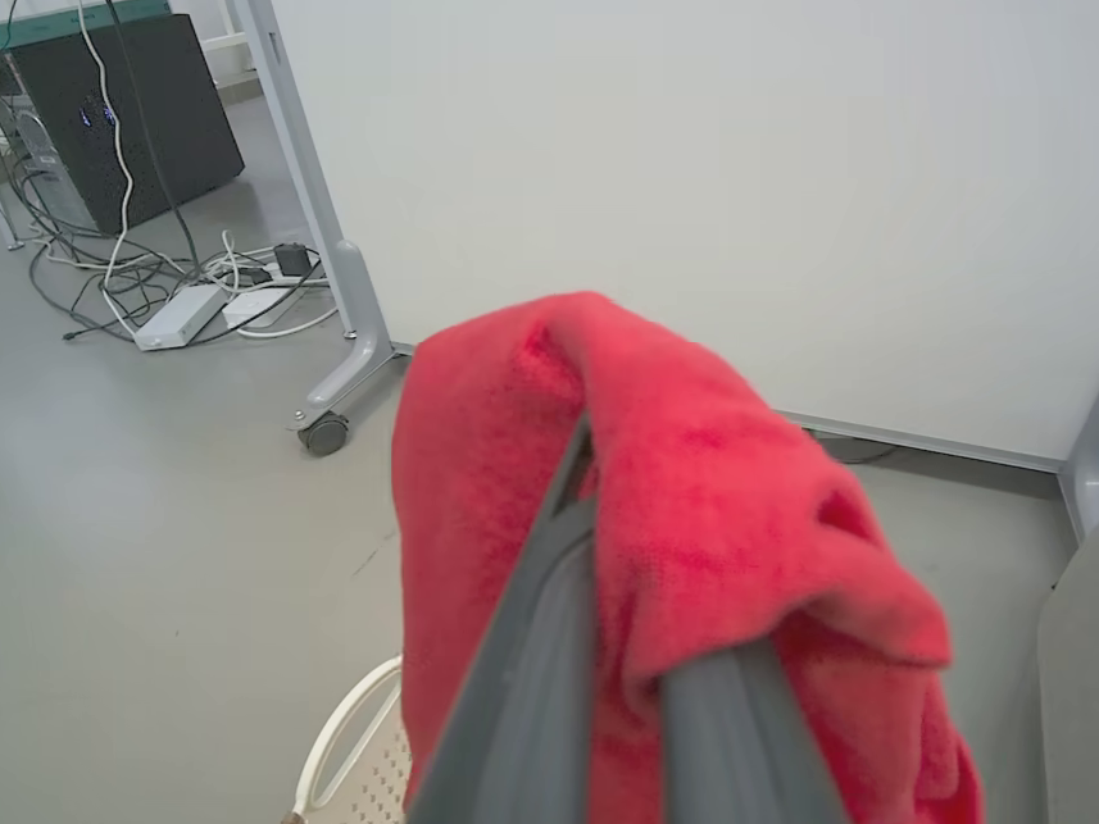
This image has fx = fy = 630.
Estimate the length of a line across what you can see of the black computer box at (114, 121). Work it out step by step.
Actual size ≈ 53.5 cm
Opposite edges: (16, 155), (214, 87)
Size in the image = √((214 − 16)² + (155 − 87)²) = 209 px
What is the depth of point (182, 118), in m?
1.725
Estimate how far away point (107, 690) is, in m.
0.611
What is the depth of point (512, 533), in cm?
10.8
